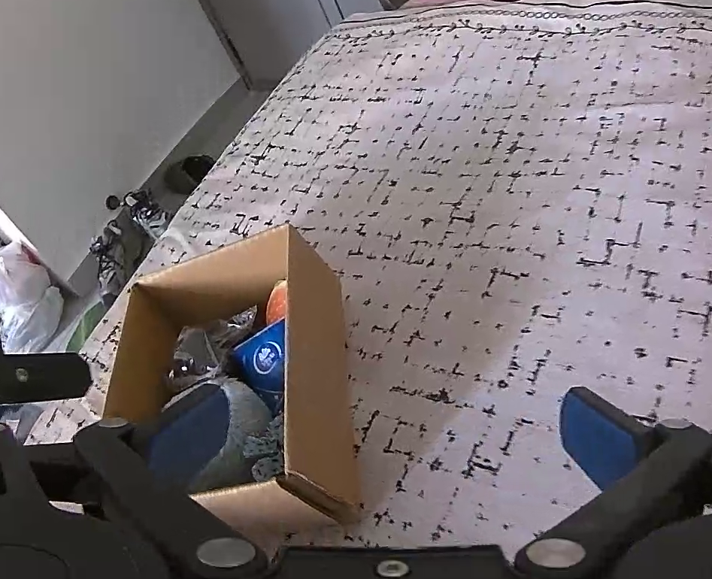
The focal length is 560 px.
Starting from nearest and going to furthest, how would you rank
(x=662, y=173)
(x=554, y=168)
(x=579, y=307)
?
1. (x=579, y=307)
2. (x=662, y=173)
3. (x=554, y=168)

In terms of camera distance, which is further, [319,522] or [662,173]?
[662,173]

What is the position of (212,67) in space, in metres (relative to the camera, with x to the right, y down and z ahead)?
(-0.497, -0.746, 1.761)

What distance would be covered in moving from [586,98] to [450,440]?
362mm

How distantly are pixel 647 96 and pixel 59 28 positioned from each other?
58.23 inches

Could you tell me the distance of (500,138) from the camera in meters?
0.520

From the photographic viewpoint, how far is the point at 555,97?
1.721ft

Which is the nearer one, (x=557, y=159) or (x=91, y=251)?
(x=557, y=159)

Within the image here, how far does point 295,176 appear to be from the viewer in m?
0.614

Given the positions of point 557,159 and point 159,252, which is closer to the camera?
point 557,159

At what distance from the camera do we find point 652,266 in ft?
1.178

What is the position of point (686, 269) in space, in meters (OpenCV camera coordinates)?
(0.231, -0.011, 0.345)

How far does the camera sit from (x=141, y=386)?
1.361ft

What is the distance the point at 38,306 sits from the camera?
1.392m

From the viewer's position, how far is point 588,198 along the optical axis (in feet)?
1.356

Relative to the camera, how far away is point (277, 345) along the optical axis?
40.2cm

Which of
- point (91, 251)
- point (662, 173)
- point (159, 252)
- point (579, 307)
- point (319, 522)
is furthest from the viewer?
point (91, 251)

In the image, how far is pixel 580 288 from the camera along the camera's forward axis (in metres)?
0.376

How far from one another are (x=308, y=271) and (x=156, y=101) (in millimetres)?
1462

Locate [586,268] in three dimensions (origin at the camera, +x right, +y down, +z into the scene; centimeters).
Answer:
(16.6, -1.4, 38.3)

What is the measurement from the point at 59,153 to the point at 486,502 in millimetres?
1492

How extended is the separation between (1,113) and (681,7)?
1.500 meters

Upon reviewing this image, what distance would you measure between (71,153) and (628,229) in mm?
1484
